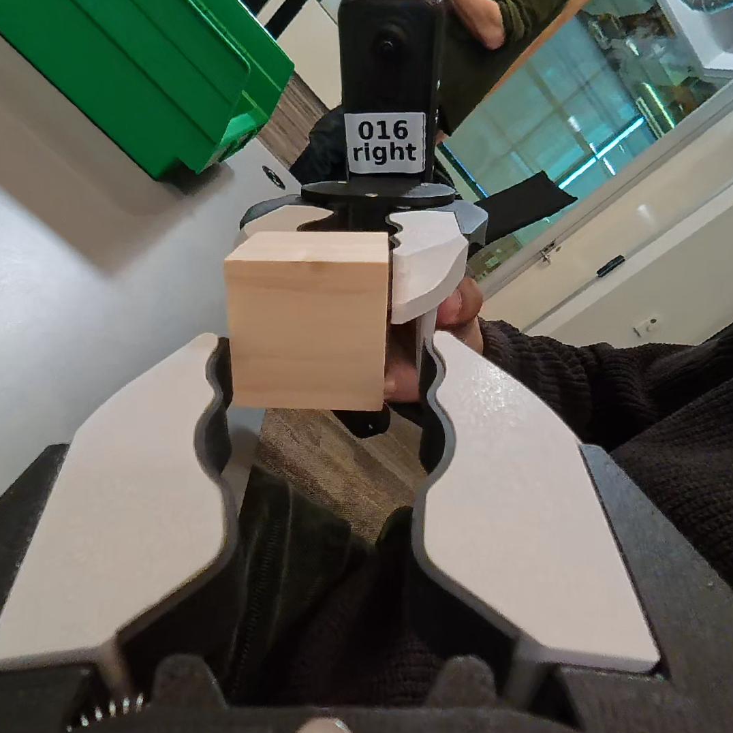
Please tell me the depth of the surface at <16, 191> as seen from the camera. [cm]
25.3
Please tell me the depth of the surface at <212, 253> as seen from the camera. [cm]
37.7
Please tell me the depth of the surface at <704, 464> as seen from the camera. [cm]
28.0
